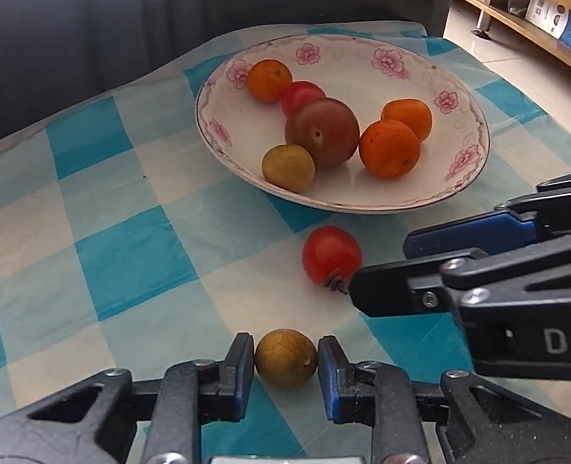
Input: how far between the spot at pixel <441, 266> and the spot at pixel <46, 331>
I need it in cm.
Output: 18.4 cm
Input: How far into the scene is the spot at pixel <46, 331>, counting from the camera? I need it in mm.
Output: 175 mm
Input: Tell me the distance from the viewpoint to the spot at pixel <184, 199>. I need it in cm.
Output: 23.4 cm
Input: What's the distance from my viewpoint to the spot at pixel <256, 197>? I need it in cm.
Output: 23.7 cm
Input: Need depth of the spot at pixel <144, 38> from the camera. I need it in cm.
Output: 27.1 cm
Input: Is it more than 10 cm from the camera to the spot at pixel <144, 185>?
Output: yes
